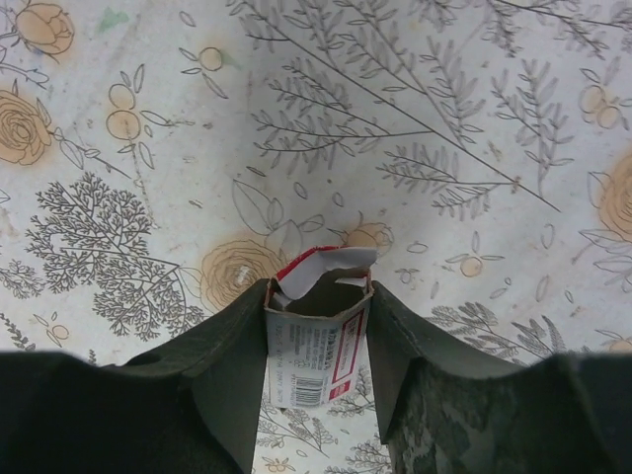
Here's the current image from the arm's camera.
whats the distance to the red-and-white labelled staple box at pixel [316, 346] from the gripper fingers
Around 2.4 cm
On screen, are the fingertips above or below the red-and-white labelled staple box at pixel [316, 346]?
Above
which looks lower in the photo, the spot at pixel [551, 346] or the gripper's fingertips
The spot at pixel [551, 346]
